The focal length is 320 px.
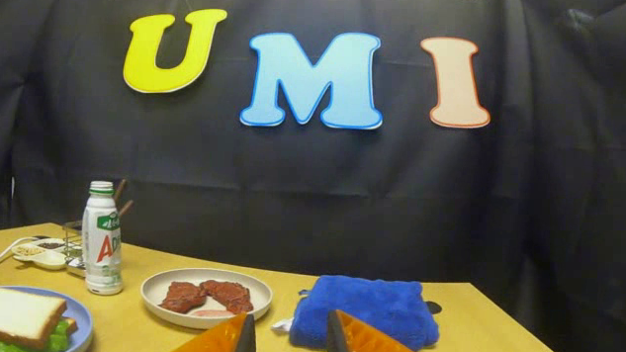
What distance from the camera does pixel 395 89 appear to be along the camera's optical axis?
770 mm

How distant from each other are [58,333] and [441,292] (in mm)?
689

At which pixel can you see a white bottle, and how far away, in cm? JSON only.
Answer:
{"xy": [102, 238], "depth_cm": 39.8}

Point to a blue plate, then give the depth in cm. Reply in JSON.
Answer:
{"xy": [79, 341], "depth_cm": 22.9}

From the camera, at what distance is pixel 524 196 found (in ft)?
2.472

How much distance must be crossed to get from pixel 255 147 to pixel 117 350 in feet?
1.990

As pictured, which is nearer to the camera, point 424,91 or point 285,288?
point 285,288

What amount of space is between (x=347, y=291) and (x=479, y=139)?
59.9cm

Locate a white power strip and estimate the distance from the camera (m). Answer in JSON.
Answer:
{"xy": [42, 252], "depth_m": 0.438}

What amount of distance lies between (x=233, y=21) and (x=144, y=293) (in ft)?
2.700

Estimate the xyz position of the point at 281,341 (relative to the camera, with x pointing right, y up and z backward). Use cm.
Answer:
(-3.9, -25.6, -37.4)

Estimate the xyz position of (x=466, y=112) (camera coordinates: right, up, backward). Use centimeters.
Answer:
(40.9, 19.3, -76.1)

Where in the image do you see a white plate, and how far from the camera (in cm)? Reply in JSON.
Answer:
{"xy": [205, 298], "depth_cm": 44.0}

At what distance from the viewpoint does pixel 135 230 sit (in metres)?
0.749

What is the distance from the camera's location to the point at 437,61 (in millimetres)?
768

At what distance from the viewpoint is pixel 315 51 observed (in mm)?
783

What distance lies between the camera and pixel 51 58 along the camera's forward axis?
740 mm

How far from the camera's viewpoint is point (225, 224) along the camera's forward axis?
757 millimetres

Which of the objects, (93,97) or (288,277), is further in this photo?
(93,97)

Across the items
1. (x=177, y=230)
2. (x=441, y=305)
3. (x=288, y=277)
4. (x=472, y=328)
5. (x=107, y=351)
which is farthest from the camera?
(x=177, y=230)

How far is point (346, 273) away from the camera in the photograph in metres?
0.753

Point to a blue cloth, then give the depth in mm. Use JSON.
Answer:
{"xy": [367, 308], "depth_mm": 380}
